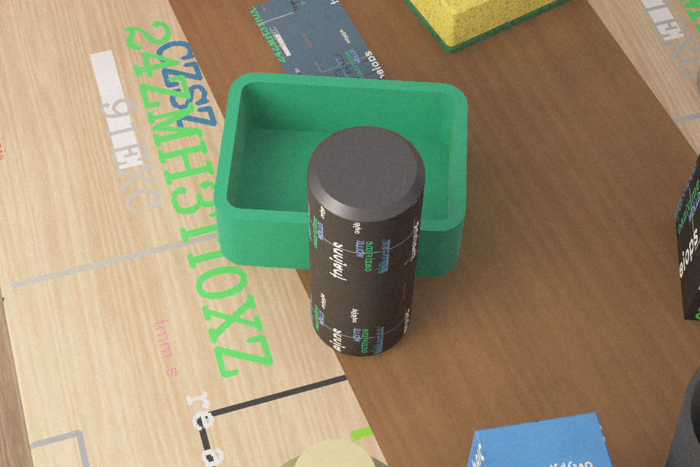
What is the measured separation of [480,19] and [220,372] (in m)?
0.270

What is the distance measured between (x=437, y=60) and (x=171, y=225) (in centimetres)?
19.5

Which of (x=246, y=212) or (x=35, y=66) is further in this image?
(x=35, y=66)

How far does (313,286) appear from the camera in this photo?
2.078ft

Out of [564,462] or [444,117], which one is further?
[444,117]

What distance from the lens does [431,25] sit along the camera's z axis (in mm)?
782

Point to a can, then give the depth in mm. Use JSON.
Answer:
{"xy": [363, 238], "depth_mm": 566}

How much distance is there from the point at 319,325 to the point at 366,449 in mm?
68

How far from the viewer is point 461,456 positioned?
0.636 metres

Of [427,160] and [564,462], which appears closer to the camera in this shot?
[564,462]

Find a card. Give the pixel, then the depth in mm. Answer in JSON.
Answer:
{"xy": [315, 39], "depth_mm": 784}

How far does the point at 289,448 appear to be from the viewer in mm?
637

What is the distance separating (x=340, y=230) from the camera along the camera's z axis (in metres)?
0.566

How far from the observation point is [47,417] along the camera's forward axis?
2.116ft

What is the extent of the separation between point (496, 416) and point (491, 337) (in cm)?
4.5

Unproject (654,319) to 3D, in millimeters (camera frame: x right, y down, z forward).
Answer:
(162, 46, 680)

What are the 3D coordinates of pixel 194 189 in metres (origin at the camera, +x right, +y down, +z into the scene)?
(-0.088, -0.025, 0.723)

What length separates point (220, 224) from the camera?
2.203ft

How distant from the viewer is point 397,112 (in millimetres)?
722
